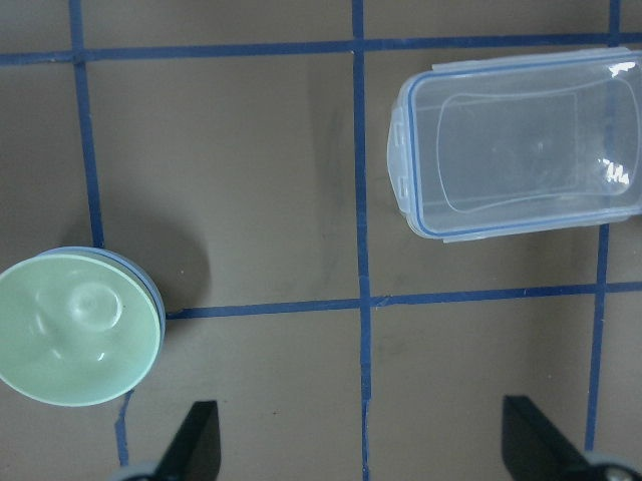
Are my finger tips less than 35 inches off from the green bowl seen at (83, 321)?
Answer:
Yes
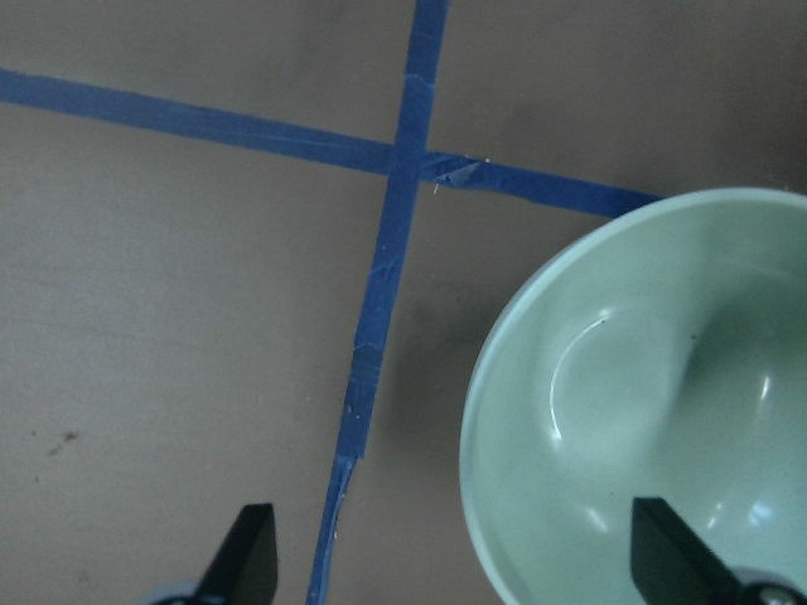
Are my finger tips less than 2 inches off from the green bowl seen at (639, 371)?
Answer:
No
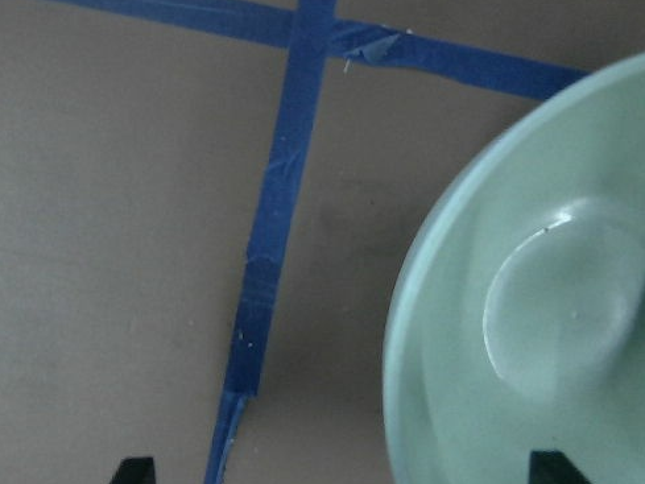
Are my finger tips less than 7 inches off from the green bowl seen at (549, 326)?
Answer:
Yes
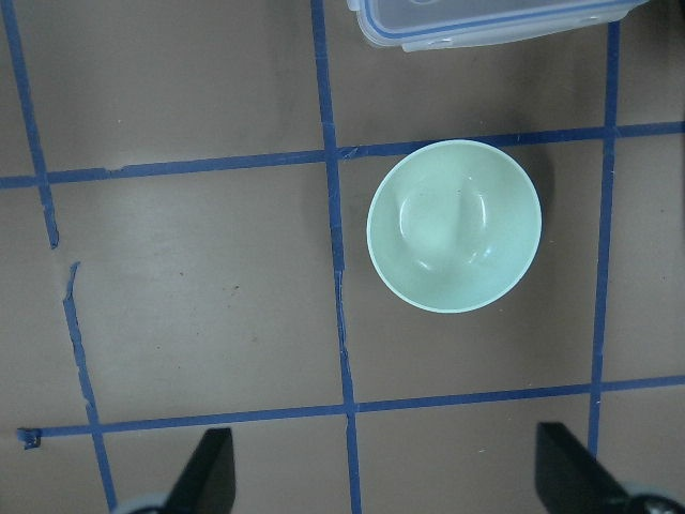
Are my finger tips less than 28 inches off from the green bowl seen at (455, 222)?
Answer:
Yes
